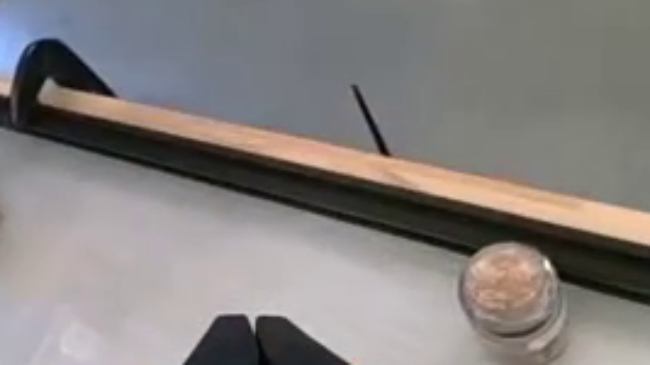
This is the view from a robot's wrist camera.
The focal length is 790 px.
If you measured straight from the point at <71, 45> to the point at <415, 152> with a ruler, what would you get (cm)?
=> 105.0 centimeters
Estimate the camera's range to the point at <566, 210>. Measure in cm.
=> 40.4 centimeters
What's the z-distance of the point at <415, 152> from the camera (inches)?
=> 59.9 inches
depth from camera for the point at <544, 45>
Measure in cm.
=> 155.2 centimeters
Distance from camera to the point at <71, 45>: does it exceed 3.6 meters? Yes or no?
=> no
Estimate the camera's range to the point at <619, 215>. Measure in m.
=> 0.399 meters
